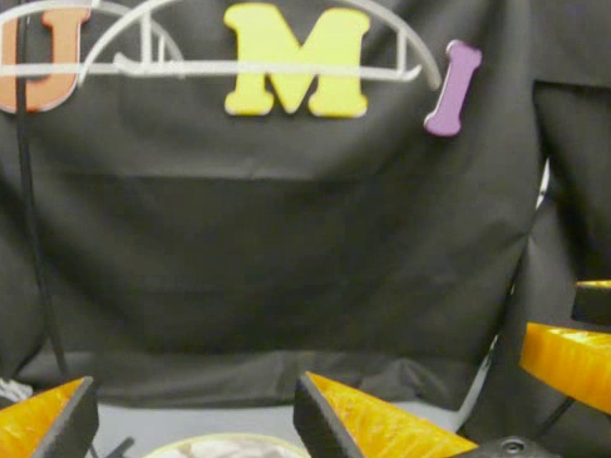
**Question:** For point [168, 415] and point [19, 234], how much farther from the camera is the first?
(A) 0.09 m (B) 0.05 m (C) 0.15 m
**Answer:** C

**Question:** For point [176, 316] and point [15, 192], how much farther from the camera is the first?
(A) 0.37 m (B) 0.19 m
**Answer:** B

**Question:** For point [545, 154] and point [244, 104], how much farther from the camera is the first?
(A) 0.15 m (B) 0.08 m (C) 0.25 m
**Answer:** A

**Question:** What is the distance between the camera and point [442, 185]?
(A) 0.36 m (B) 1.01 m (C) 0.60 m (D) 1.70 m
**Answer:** B

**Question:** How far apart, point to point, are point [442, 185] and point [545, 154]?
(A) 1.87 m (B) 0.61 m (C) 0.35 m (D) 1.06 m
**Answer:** C

